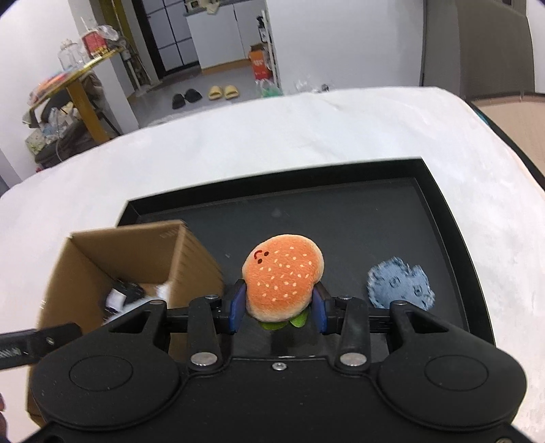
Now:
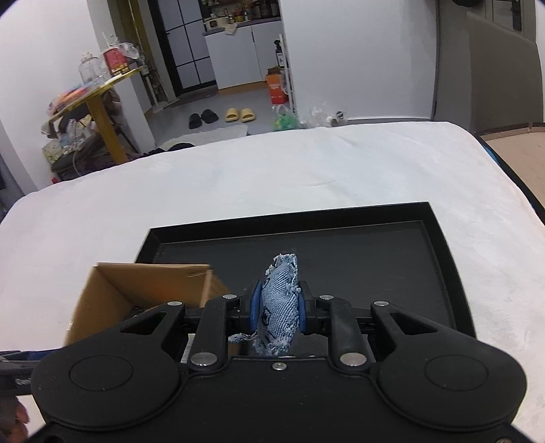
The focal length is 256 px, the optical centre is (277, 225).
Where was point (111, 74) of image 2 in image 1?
[91, 57]
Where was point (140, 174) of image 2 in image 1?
[120, 151]
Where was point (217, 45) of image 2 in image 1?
[199, 25]
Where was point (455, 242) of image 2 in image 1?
[452, 201]
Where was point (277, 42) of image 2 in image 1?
[259, 18]
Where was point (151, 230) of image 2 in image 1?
[129, 202]
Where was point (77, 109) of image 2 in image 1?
[57, 96]
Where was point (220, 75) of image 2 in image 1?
[202, 54]
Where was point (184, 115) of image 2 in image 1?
[168, 96]
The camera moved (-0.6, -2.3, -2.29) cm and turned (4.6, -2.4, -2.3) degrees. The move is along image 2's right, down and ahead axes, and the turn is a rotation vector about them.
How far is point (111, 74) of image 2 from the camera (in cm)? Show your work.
Same point in image 1: (91, 57)
Lens distortion: too large to triangulate
Depth by eye ≈ 75.5 cm
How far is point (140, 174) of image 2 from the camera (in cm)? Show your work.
Same point in image 1: (120, 151)
Lens distortion: too large to triangulate
Depth by eye ≈ 56.4 cm
